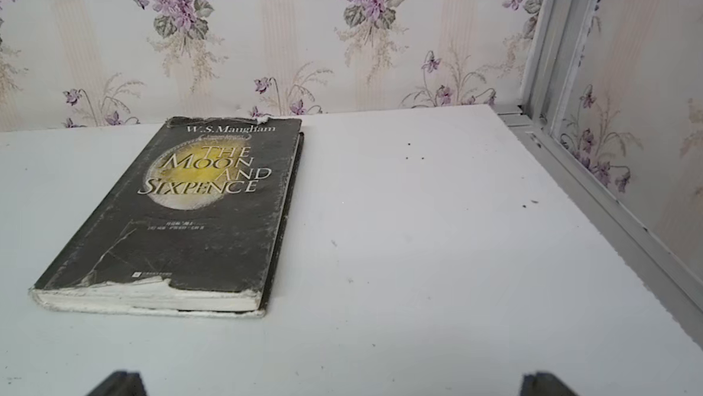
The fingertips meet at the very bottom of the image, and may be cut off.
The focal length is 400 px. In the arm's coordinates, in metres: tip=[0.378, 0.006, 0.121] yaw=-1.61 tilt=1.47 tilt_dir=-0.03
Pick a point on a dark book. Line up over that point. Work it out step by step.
Dark book: pixel (175, 246)
Spot straight below the gripper: below the picture
Offset right in the picture ≈ -0.109 m
Offset up in the picture ≈ 0.152 m
Picture right, in the arm's axes = (cos(yaw), sin(yaw)) = (cos(-1.61), sin(-1.61)) = (-0.039, -0.999)
Picture up, in the arm's axes = (-sin(yaw), cos(yaw)) = (0.999, -0.039)
Move = offset right × picture right + offset up × picture up = -0.109 × (-0.039, -0.999) + 0.152 × (0.999, -0.039) = (0.156, 0.103) m
Goal = tip + move = (0.378, 0.006) + (0.156, 0.103) = (0.534, 0.109) m
Distance to move = √(0.156² + 0.103²) = 0.187 m
Lined up to begin with (within 0.02 m)? 0.187 ≥ 0.02, so no
